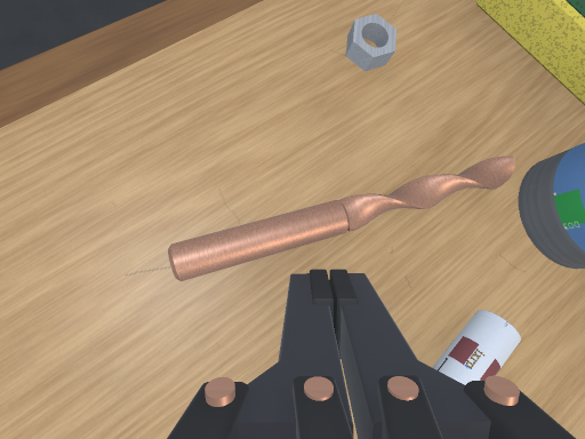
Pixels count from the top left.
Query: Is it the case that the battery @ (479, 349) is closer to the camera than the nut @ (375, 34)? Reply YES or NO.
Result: YES.
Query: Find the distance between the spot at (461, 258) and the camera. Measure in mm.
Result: 123 mm.
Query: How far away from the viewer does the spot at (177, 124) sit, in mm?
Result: 114 mm.
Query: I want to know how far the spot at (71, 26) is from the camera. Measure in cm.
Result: 83.0 cm.
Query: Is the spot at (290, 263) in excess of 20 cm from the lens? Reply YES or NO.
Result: NO.
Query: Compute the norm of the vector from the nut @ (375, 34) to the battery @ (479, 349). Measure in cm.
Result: 11.5 cm.
